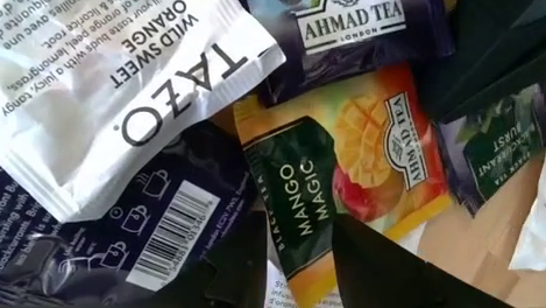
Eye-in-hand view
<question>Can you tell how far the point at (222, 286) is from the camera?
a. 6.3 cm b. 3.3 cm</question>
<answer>a. 6.3 cm</answer>
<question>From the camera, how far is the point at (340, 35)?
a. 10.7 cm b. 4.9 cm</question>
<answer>a. 10.7 cm</answer>
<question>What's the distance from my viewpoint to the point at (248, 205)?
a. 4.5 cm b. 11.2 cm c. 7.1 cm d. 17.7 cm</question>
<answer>b. 11.2 cm</answer>
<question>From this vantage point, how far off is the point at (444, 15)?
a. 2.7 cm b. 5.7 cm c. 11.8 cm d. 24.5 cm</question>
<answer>c. 11.8 cm</answer>
